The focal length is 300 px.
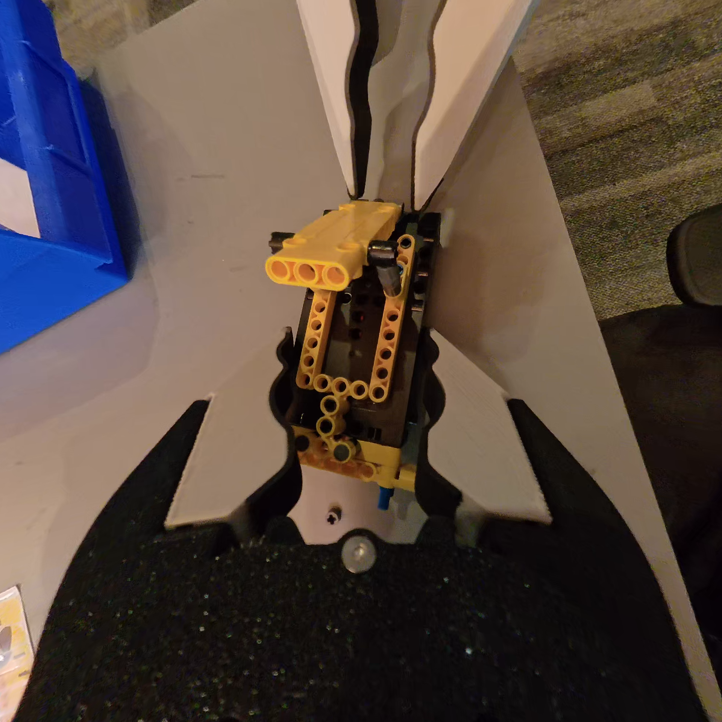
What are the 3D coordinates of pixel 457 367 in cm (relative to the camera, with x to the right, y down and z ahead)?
(3.3, 0.2, 10.5)

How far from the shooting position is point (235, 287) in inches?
7.30

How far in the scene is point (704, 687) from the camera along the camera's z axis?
11.7cm

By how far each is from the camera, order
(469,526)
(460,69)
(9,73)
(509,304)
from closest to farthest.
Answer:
(469,526), (460,69), (509,304), (9,73)

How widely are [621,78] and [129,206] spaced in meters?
1.239

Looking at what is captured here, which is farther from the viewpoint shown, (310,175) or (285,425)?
(310,175)

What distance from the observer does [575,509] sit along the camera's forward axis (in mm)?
63

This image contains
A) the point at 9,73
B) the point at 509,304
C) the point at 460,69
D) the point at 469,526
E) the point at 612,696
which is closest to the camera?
the point at 612,696

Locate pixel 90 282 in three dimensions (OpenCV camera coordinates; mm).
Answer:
(-168, -49, 188)

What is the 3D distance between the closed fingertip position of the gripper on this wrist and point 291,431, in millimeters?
82

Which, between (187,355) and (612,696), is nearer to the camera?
(612,696)

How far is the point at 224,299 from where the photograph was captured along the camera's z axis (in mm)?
187

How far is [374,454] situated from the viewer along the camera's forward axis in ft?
0.404

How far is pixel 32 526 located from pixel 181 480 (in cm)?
24.6

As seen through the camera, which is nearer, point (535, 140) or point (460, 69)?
point (460, 69)

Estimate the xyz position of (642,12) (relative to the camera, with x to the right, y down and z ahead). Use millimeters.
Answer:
(761, -940, 817)

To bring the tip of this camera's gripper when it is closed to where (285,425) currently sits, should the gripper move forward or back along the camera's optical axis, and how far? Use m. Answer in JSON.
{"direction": "back", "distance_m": 0.071}

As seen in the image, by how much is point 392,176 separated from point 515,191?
0.211ft

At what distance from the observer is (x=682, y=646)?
4.71 inches

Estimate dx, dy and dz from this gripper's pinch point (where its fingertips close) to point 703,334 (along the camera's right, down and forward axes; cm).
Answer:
(27.3, -0.7, 8.9)

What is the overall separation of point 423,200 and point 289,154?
0.111m

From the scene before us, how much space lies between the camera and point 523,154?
152 mm

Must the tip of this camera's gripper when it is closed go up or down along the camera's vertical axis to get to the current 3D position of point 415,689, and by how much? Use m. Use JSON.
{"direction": "down", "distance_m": 0.056}

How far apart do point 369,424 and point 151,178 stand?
22.8cm

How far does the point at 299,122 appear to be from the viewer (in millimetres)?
185

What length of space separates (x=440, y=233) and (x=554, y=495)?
133mm

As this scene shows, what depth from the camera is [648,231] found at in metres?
0.769
